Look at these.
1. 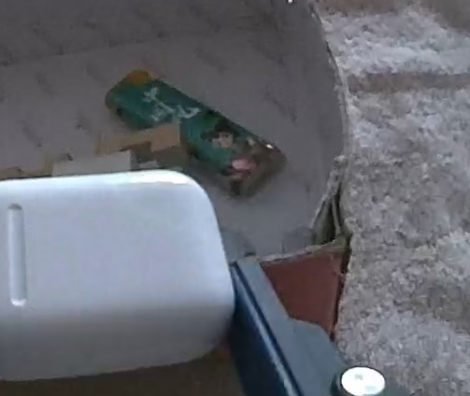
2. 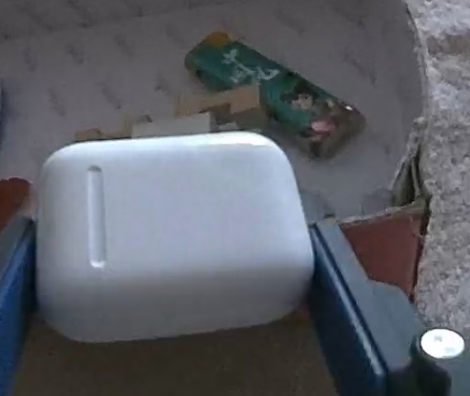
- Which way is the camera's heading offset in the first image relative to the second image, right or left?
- right
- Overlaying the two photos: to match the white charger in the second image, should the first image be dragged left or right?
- right
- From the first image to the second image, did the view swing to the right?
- no
